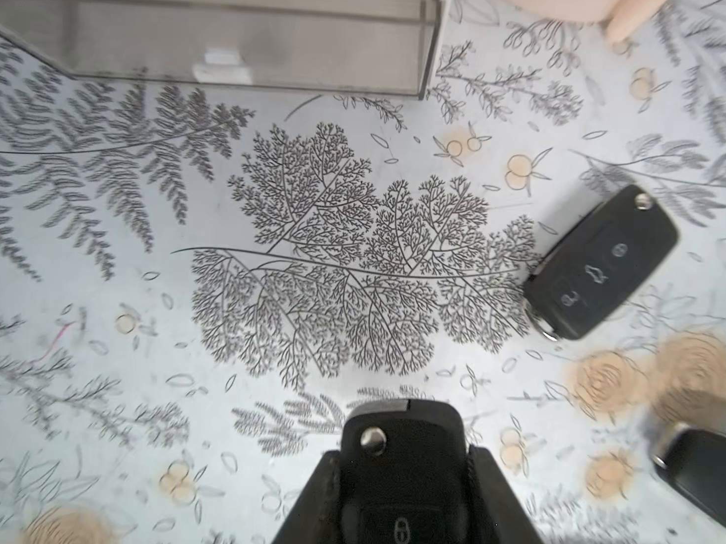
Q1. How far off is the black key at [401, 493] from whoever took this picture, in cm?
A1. 7.5

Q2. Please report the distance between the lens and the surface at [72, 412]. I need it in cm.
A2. 15.7

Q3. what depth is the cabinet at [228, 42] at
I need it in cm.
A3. 12.1

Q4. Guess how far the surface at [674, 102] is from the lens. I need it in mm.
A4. 139

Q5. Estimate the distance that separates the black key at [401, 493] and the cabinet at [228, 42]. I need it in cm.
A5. 13.9

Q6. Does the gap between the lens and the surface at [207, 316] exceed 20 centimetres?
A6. no

